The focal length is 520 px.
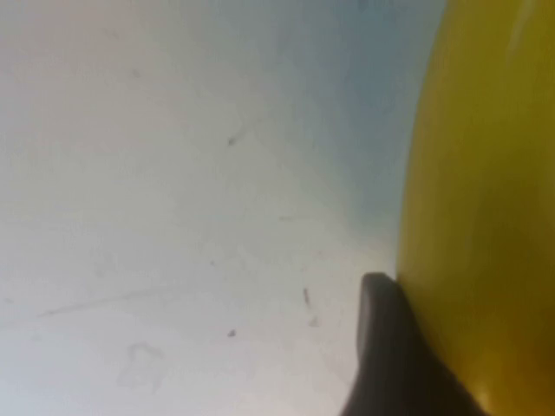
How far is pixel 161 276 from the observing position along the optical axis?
145 millimetres

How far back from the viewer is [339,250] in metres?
0.140

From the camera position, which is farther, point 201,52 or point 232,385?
point 232,385

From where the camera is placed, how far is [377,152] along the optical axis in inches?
5.24

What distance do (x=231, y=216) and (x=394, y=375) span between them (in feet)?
0.241

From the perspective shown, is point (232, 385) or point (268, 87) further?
point (232, 385)

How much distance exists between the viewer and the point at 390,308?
0.098m

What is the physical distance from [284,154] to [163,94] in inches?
1.32

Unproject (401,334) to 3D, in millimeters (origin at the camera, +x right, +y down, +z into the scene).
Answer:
(21, 19, 88)

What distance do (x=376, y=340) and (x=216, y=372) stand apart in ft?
0.245

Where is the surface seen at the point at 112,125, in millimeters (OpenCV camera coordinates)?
(-42, -24, 135)

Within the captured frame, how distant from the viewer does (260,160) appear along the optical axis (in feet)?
0.443

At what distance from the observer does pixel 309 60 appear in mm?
128

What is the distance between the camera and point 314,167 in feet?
0.442

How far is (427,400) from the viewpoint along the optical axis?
0.225 ft

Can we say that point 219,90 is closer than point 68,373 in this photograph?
Yes

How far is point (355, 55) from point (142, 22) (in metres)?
0.052

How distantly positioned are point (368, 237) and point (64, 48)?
0.090 m

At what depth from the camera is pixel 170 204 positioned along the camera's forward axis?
0.139m

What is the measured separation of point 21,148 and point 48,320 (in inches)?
1.90

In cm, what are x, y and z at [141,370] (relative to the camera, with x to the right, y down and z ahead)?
(-3.8, 4.3, 15.1)
